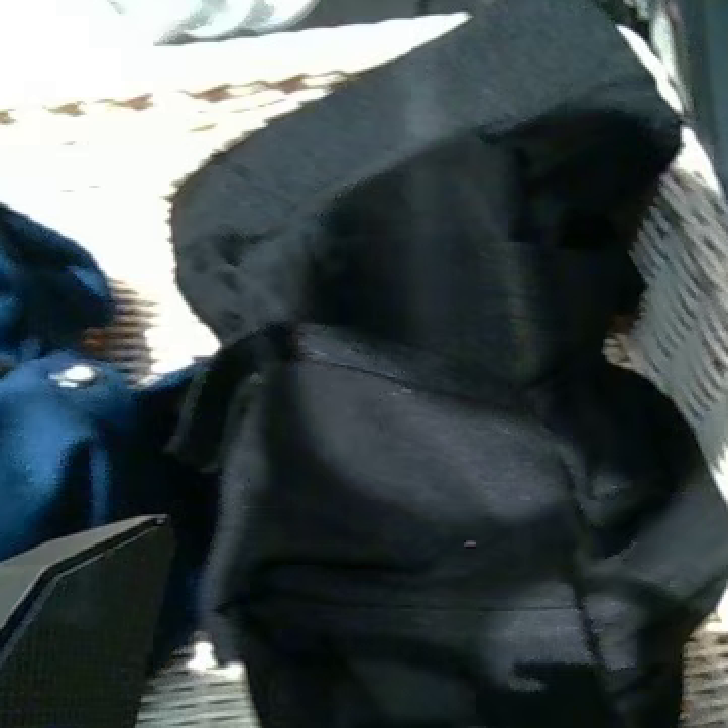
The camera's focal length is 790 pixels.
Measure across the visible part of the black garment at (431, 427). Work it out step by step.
Actual size ≈ 13.7 cm
Edge pixels: (203, 461), (660, 395)
Size in the image = √((660 − 203)² + (461 − 395)²) = 462 px
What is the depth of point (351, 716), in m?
0.200
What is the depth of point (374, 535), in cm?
19.9
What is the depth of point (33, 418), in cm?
20.4
